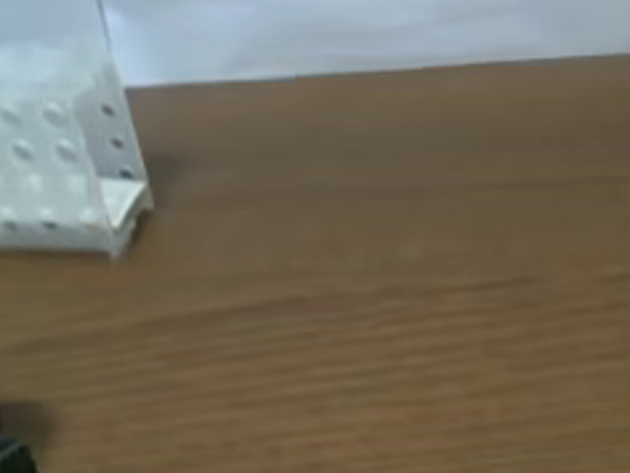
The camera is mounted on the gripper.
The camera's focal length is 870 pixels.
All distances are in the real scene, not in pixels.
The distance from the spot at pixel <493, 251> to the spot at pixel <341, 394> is 11.8 centimeters.
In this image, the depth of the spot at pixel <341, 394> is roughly 35.8 centimeters.
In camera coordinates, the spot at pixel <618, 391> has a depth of 33.3 centimeters.
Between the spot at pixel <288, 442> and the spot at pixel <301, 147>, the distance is 24.6 centimeters.
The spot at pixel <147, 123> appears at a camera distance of 60.4 centimeters.
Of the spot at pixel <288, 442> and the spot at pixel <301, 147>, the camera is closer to the spot at pixel <288, 442>.
